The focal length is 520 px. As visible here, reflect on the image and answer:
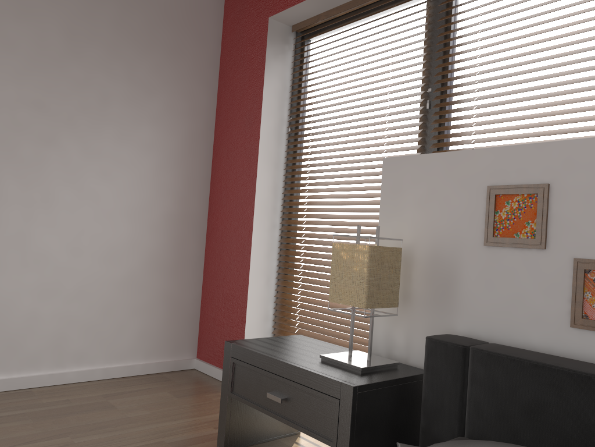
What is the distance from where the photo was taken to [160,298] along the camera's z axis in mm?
3082

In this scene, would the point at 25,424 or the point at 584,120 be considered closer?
the point at 584,120

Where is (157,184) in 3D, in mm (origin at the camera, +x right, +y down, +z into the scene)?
(-829, -229, 3057)

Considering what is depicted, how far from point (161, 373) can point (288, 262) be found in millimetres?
1017

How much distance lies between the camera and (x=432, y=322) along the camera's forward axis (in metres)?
1.85

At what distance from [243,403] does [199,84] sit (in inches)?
79.0

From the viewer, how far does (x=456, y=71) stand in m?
2.17

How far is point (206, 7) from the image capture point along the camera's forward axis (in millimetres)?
3246

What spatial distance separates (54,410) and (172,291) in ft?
3.20

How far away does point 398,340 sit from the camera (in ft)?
6.43

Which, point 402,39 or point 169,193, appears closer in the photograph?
point 402,39

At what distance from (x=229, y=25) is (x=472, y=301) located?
237cm

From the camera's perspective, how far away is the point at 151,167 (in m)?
3.03

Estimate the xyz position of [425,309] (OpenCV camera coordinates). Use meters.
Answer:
(0.47, 0.31, 1.88)

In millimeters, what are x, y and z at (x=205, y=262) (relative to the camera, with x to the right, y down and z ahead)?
(-582, 248, 3259)

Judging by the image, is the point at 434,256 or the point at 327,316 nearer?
the point at 434,256

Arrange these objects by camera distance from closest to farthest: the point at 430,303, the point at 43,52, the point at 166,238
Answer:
the point at 430,303
the point at 43,52
the point at 166,238

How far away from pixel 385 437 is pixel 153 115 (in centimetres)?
222

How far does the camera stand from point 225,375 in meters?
2.03

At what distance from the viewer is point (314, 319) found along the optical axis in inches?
108

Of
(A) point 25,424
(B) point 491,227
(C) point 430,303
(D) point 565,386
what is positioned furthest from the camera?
(A) point 25,424

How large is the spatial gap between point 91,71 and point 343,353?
204cm

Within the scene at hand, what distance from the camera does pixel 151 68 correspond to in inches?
119
